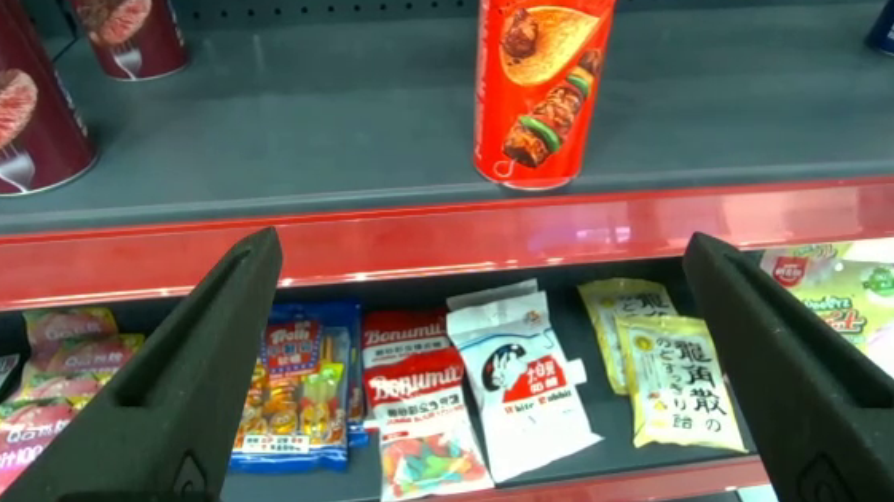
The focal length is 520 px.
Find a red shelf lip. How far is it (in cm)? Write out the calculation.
Location: (416, 239)
Edges: (444, 206), (450, 272)
Size in the image = √((450 − 444)² + (272 − 206)²) = 66 px
True size ≈ 3.9 cm
Distance from the camera = focal length × true size ÷ size in the image = 520 × 3.9 ÷ 66 = 30.7 cm
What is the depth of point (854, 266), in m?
0.58
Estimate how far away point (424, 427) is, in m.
0.61
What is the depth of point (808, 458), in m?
0.09
